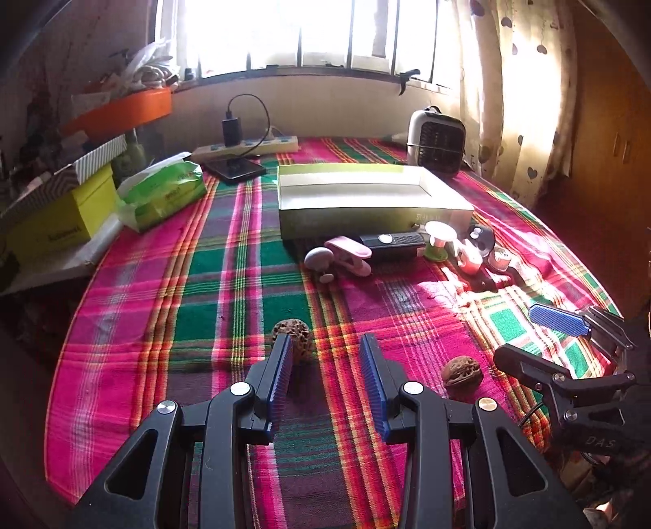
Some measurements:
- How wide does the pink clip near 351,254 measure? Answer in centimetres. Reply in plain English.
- A grasp on the pink clip near 351,254 requires a jaw opening of about 2.6 centimetres.
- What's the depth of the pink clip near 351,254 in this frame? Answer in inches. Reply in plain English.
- Seen from the camera, the pink clip near 351,254 lies at a depth of 8.8 inches.
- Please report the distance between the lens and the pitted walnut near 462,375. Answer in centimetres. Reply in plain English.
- The z-distance from the camera to the pitted walnut near 462,375 is 13.3 centimetres.
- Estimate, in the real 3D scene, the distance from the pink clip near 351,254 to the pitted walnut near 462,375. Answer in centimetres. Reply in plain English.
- The pink clip near 351,254 and the pitted walnut near 462,375 sit about 13.8 centimetres from each other.
